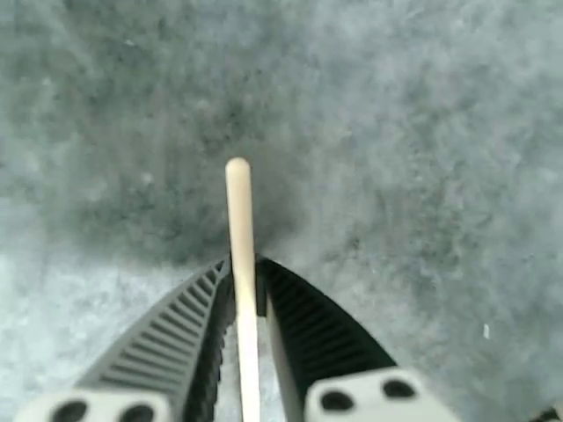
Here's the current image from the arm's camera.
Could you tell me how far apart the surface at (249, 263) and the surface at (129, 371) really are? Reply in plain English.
They're about 4.7 centimetres apart.

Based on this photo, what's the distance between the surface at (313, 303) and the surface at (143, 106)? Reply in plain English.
Looks like 6.9 centimetres.

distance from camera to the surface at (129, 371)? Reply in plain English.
Looks like 8.2 centimetres.

